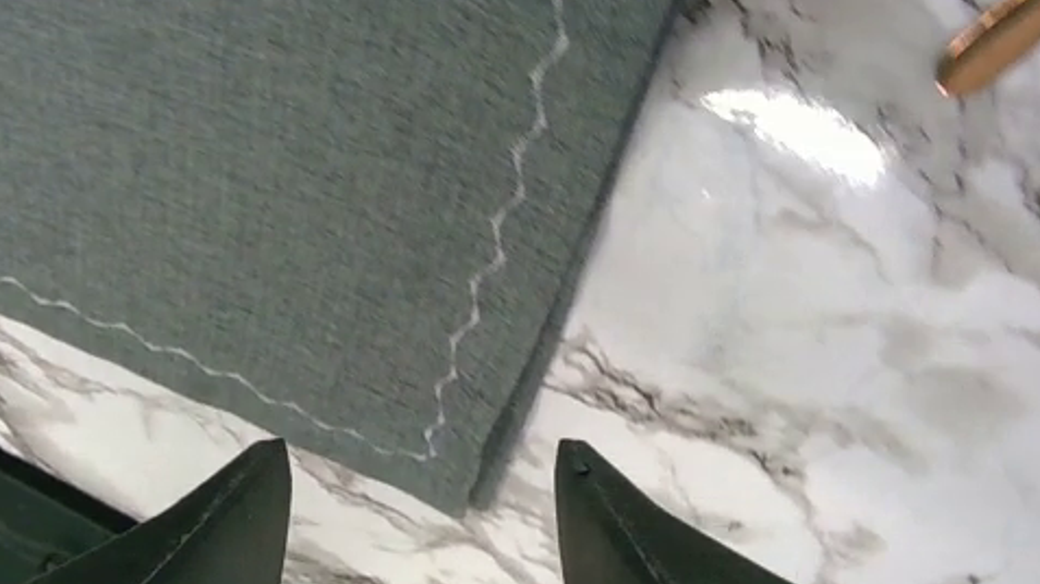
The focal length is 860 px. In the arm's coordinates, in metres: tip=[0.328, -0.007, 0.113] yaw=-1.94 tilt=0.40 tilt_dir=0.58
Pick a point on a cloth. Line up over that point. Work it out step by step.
Cloth: at (247, 103)
Going straight down, the gripper lands at: (552, 203)
Offset right in the image ≈ -0.086 m
Offset up in the image ≈ 0.018 m
Image right, in the arm's axes = (cos(yaw), sin(yaw)) = (cos(-1.94), sin(-1.94)) = (-0.361, -0.933)
Image up, in the arm's axes = (-sin(yaw), cos(yaw)) = (0.933, -0.361)
Move = offset right × image right + offset up × image up = -0.086 × (-0.361, -0.933) + 0.018 × (0.933, -0.361) = (0.048, 0.074) m
Goal = tip + move = (0.328, -0.007) + (0.048, 0.074) = (0.376, 0.067) m
Length of the move = √(0.048² + 0.074²) = 0.088 m
Lined up before the move (within 0.02 m)? 0.088 ≥ 0.02, so no
